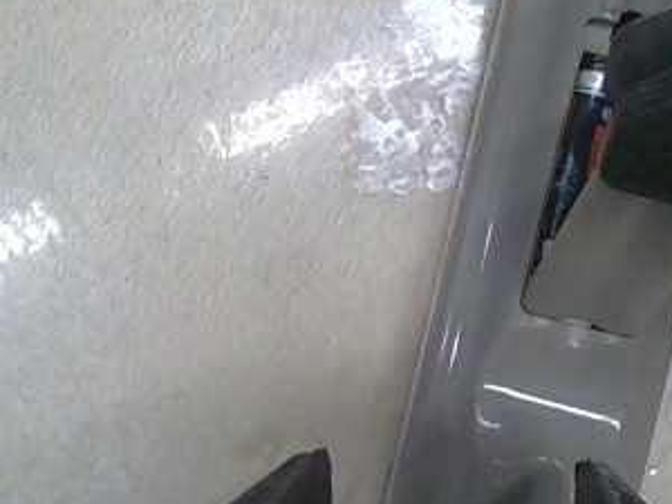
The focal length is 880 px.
Relative to the camera, pixel 274,162 sits at a depth of 0.18 m.
The straight-line distance between pixel 334,332 and pixel 310,113 is 0.04 m.
The distance from the camera to pixel 310,113 is 0.18 m.
The distance from the camera to pixel 343,337 is 0.18 m.
A straight line from pixel 113,39 to pixel 343,337 would be 0.07 m long.
The photo places pixel 113,39 at a depth of 0.18 m.
